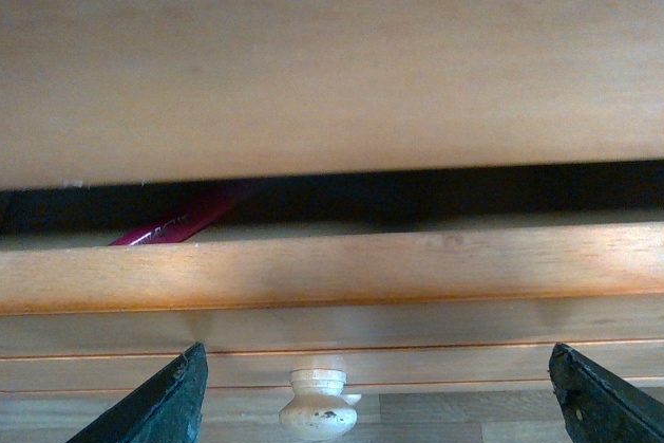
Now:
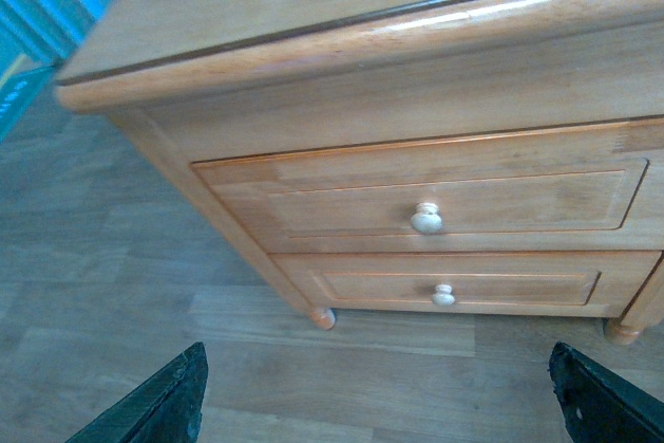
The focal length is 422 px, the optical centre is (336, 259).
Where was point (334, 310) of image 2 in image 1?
hidden
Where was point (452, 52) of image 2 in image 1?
out of view
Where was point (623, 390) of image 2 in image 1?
on the gripper
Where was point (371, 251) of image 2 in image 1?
hidden
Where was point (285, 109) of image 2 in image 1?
out of view
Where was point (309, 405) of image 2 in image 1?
out of view
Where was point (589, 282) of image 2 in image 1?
hidden
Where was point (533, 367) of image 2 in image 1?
[455, 429]
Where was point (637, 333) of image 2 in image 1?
hidden
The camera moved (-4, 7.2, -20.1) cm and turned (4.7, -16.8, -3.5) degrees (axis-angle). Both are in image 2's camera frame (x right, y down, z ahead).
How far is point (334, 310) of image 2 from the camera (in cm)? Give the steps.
Same point in image 1: hidden, so can't triangulate
Depth: about 69.8 cm
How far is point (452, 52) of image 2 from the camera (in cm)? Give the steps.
Same point in image 1: out of view, so can't triangulate
Depth: about 21.2 cm
